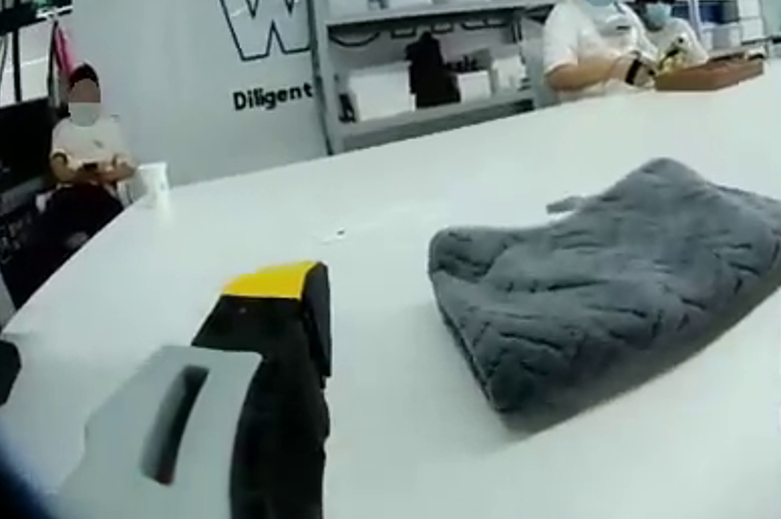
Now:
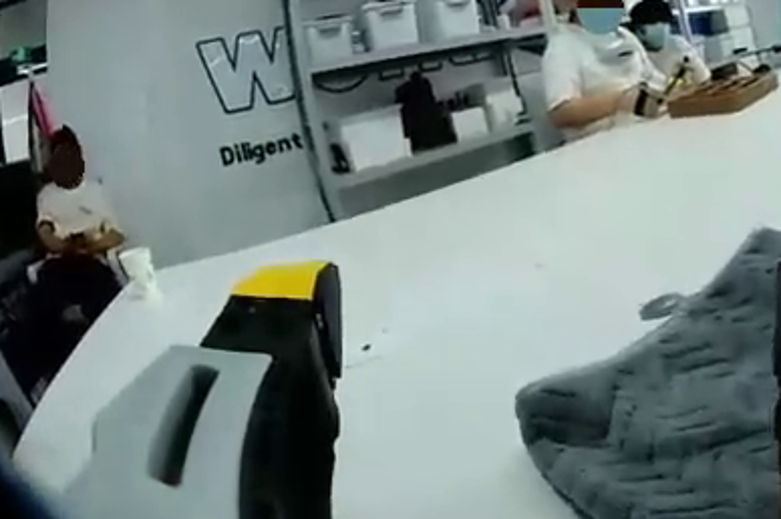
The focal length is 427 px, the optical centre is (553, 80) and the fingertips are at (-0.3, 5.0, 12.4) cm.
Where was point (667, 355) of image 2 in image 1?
[555, 235]
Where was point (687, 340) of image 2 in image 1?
[571, 227]
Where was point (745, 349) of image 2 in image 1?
[617, 237]
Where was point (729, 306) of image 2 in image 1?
[617, 209]
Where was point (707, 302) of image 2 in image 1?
[600, 204]
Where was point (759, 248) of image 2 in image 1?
[653, 170]
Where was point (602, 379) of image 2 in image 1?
[497, 239]
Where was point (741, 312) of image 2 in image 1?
[625, 214]
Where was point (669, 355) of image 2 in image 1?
[556, 236]
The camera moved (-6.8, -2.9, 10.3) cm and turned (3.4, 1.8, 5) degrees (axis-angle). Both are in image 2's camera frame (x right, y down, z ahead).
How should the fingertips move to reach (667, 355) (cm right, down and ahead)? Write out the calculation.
Match in image 1: (555, 235)
Lens distortion: too large to triangulate
Depth by eye ≈ 21.7 cm
Right of the camera ≈ 7.0 cm
Down from the camera ≈ 17.0 cm
From the fingertips = (right, down, depth) - fingertips = (7.0, 17.0, 21.7) - (-0.3, 5.0, 12.4) = (7.3, 12.0, 9.3) cm
Would the fingertips close on that exact spot? no
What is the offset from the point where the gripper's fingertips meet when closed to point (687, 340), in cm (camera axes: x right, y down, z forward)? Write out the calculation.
Match in image 1: (571, 227)
Lens distortion: too large to triangulate
Depth by eye ≈ 22.6 cm
Right of the camera ≈ 8.6 cm
Down from the camera ≈ 16.7 cm
From the fingertips = (right, down, depth) - fingertips = (8.6, 16.7, 22.6) - (-0.3, 5.0, 12.4) = (8.9, 11.7, 10.2) cm
Would the fingertips close on that exact spot? no
